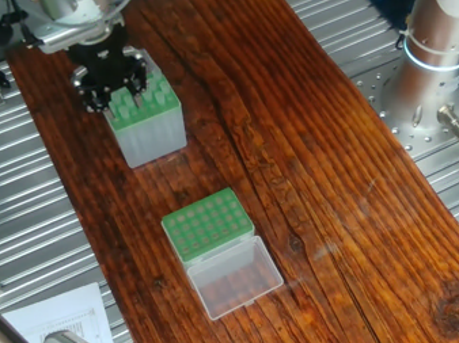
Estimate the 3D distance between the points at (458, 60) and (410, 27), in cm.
10.1
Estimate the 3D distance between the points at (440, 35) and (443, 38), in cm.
0.7
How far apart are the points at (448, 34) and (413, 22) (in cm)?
7.1
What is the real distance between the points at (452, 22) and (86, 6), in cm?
56.6
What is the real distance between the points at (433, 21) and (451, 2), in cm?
5.4
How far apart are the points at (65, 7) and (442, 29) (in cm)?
58.5
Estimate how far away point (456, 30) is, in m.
1.026
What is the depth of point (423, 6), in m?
1.027
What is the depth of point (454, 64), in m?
1.098
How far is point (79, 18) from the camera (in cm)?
80.9
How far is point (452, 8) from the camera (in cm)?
98.7
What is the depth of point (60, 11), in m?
0.797
